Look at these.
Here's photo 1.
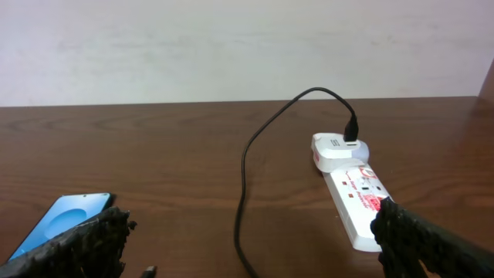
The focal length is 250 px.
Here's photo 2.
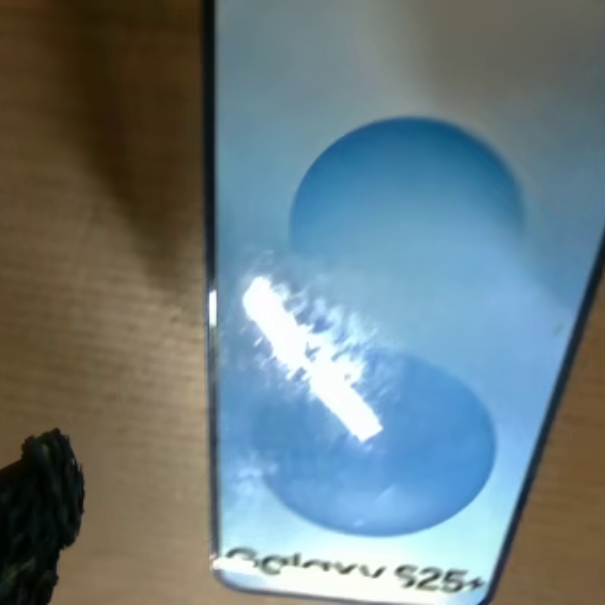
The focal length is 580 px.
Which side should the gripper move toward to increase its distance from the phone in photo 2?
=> left
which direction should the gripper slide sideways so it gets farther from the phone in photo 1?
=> right
